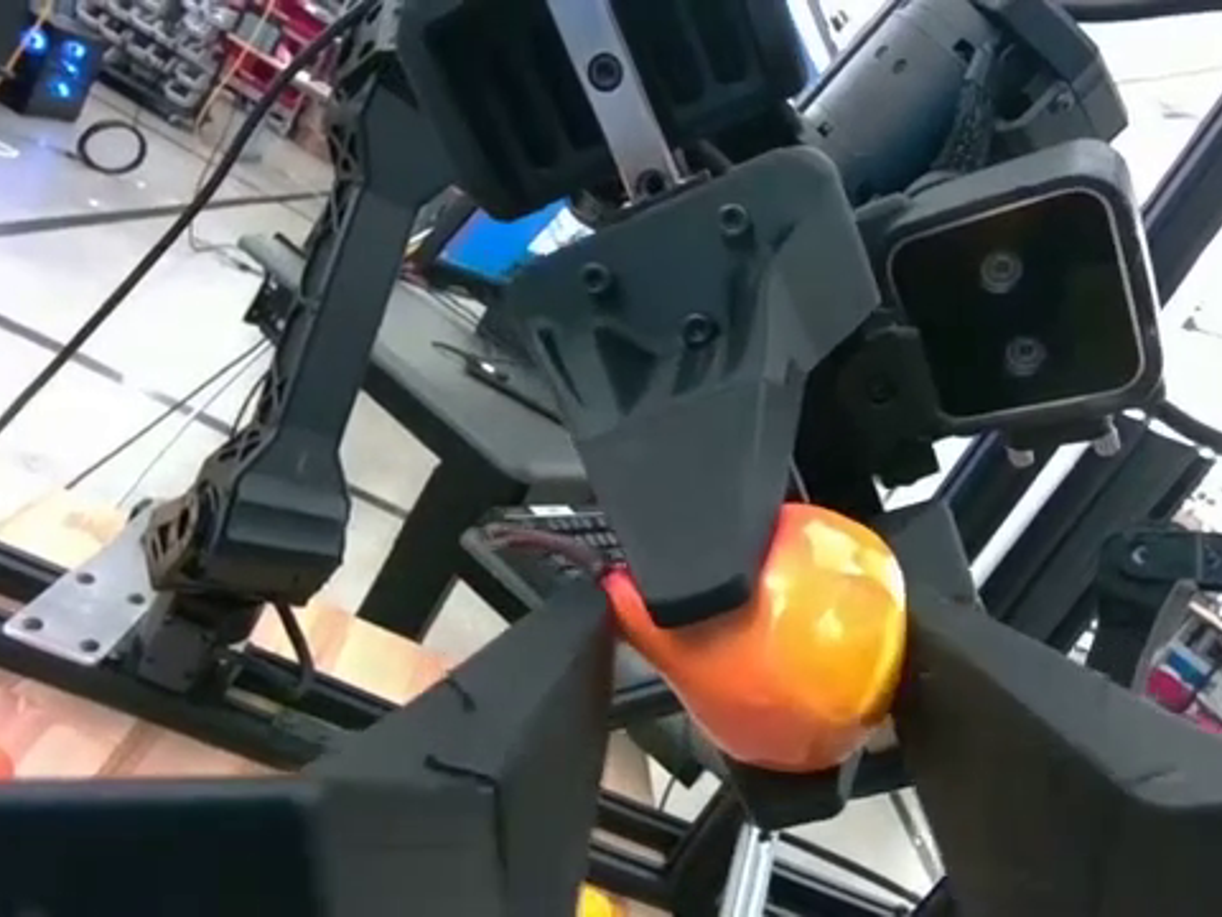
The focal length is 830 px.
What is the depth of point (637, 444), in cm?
11.2
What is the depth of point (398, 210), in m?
0.465
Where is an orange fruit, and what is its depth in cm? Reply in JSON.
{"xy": [833, 648], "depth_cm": 9.1}
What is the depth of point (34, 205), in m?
3.151
